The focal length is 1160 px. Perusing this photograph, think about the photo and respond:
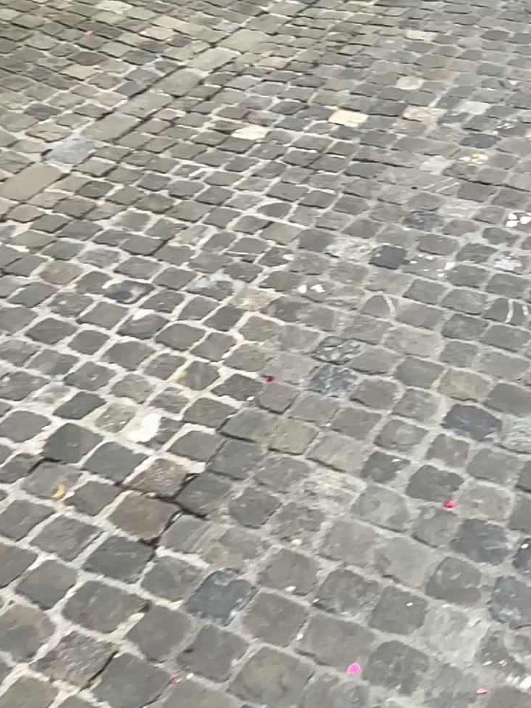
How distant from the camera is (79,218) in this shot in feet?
10.3

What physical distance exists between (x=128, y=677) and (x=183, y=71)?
256 cm

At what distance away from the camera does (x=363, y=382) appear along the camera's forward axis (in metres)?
2.44

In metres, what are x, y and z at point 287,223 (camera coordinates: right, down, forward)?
(0.06, -0.34, 3.04)

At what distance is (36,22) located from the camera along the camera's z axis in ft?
14.1

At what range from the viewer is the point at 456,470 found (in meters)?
2.19

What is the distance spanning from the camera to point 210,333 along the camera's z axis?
264cm

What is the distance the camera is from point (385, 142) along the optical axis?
3.41 m

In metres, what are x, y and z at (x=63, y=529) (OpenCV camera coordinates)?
(-0.37, 0.32, 2.14)

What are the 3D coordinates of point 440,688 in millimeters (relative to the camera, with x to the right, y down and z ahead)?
(268, 513, 1780)

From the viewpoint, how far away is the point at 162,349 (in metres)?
2.60

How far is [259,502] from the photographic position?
2162 millimetres

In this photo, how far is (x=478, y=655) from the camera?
6.00 feet
